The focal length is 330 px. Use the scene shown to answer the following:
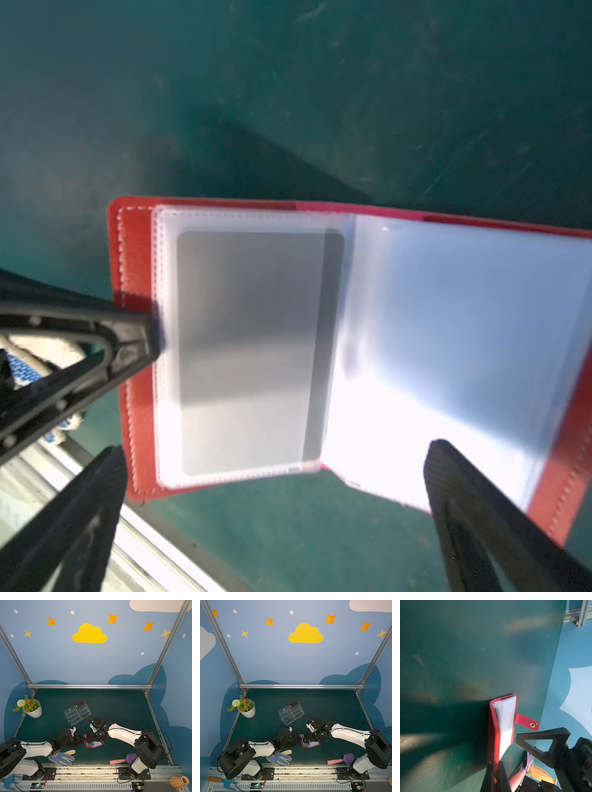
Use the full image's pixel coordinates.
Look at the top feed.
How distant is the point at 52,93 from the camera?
0.145 metres

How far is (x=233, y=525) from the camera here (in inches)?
7.08

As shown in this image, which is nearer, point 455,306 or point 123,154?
point 455,306

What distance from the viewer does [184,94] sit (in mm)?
125

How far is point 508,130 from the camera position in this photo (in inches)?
3.90

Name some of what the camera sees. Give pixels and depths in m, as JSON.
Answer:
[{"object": "red leather-like wallet", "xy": [137, 410], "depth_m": 0.105}, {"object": "grey card", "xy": [252, 348], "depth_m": 0.109}]

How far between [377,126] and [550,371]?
8.5cm

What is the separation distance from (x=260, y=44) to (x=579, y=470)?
0.526 ft

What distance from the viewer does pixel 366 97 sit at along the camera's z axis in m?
0.107

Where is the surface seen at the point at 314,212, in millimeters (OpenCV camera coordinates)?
(6, -25, 105)

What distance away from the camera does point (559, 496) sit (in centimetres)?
11.2

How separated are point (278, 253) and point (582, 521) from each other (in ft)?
0.423

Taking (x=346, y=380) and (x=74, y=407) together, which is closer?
(x=74, y=407)

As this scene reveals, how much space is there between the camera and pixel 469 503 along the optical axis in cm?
8.1

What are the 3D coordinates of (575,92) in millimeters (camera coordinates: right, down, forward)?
(72, -50, 93)

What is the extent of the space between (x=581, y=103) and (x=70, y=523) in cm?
15.7

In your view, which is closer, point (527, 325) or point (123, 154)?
point (527, 325)

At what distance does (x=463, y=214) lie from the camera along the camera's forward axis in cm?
10.7
